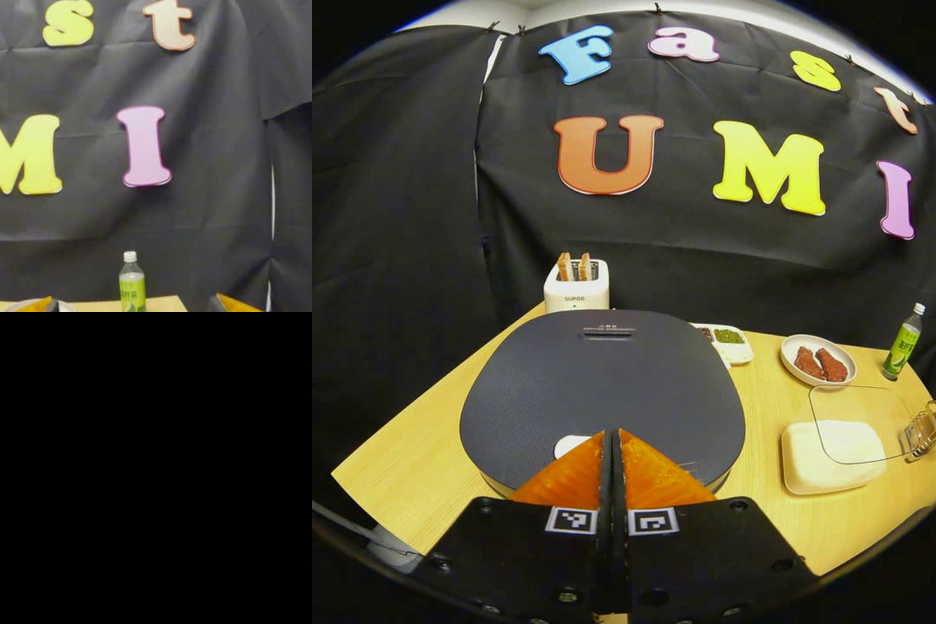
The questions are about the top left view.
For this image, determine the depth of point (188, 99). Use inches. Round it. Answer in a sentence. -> It's roughly 40 inches from the lens.
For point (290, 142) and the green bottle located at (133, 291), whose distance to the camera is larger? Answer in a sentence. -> Point (290, 142) is more distant.
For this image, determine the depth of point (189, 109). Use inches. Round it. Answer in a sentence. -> The depth is 40 inches.
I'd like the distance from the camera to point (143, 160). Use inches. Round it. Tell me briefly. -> About 38 inches.
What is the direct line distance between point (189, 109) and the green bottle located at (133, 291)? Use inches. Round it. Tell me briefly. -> Around 27 inches.
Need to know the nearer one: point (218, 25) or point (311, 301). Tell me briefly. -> Should be point (311, 301).
